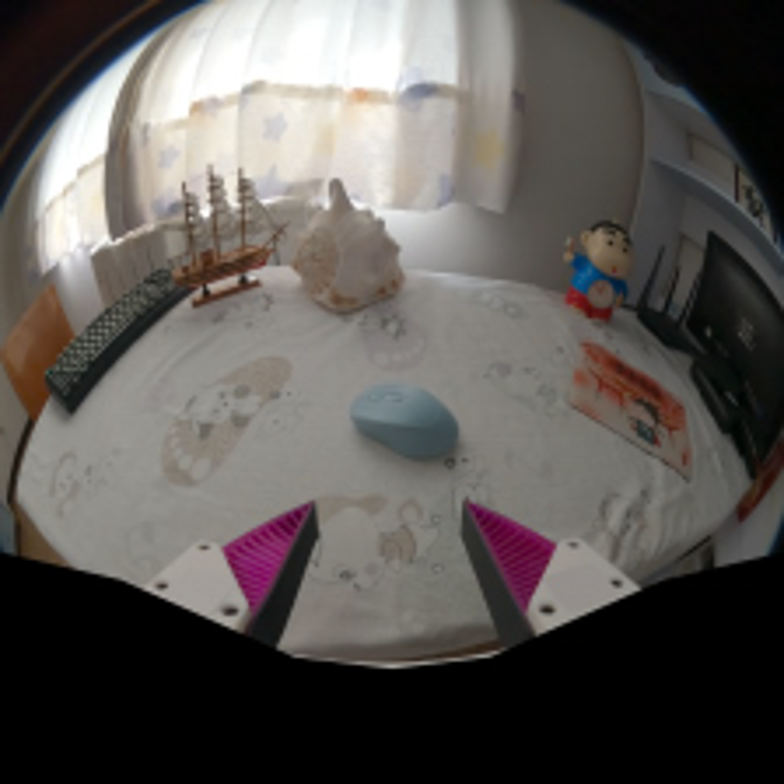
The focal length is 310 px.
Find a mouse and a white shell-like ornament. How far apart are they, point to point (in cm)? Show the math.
Mouse: pixel (411, 421), depth: about 26.1 cm
White shell-like ornament: pixel (348, 260), depth: about 39.9 cm
Offset in the image plane: about 22.2 cm
Depth offset = 39.9 - 26.1 = 13.8 cm
Straight-line distance = sqrt(offset in the image plane^2 + depth offset^2) = sqrt(22.2^2 + 13.8^2) = 26.1 cm
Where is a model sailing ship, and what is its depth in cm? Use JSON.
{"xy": [211, 264], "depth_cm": 39.0}
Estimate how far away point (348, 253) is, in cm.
39.5
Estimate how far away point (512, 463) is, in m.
0.275
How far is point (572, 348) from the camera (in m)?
0.436
